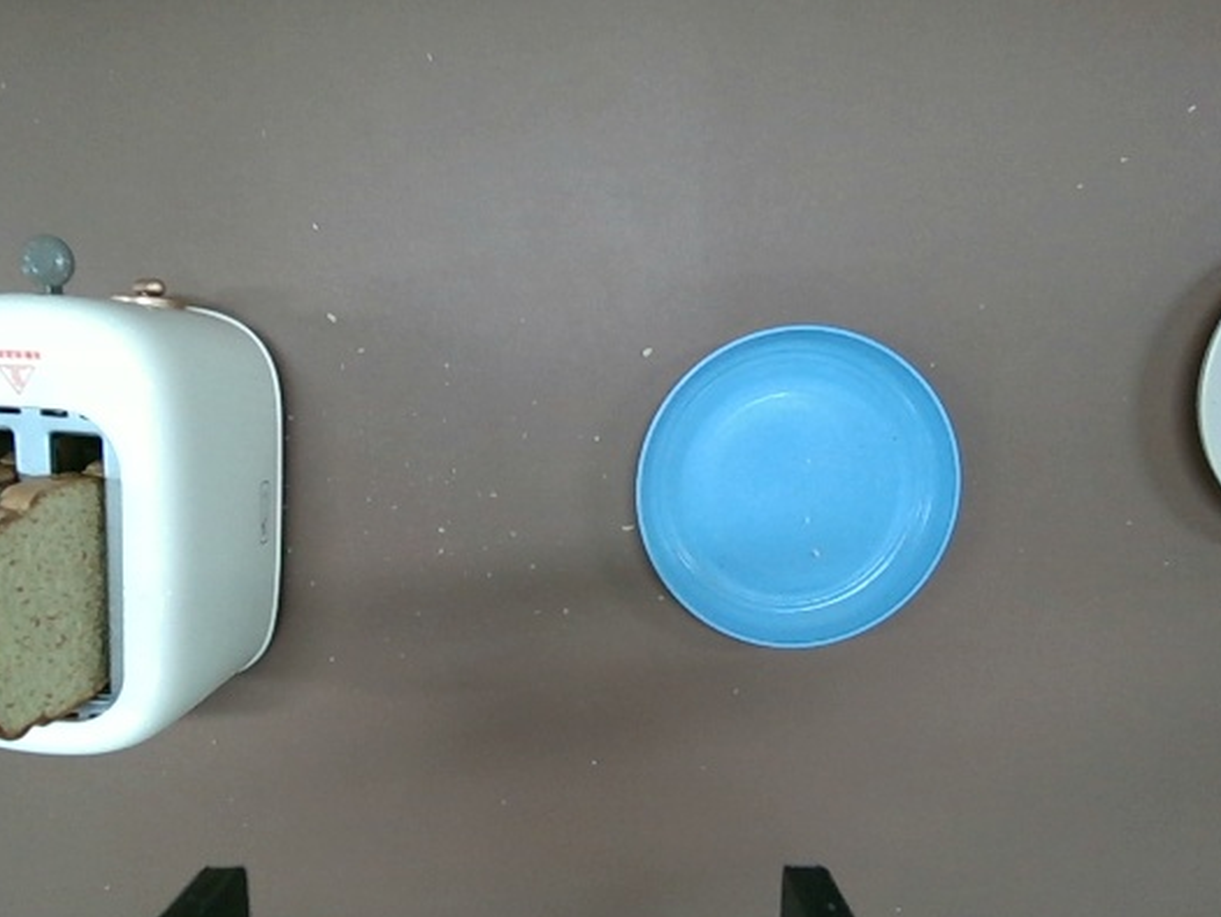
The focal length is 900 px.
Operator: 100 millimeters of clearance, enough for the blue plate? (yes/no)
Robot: no
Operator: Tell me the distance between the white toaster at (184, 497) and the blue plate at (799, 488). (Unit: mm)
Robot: 356 millimeters
